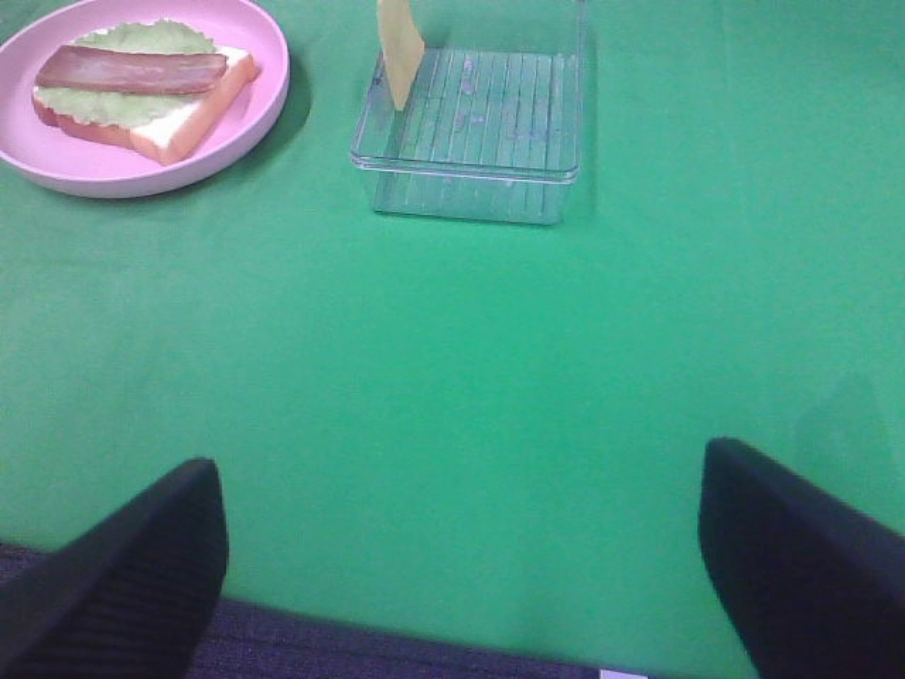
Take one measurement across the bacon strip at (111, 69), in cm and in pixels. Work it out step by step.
Physical span: about 12.5 cm
Edges: (42, 65), (220, 76)
Span in pixels = sqrt((220 - 42)^2 + (76 - 65)^2) = 178 px
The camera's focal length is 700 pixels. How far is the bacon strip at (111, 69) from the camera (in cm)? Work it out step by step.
Depth = focal length * physical span / span in pixels = 700 * 12.5 / 178 = 49.2 cm
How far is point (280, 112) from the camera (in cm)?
50.6
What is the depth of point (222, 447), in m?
0.359
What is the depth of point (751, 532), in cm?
10.3
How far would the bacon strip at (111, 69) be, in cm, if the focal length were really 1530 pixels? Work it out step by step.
Depth = focal length * physical span / span in pixels = 1530 * 12.5 / 178 = 107.4 cm
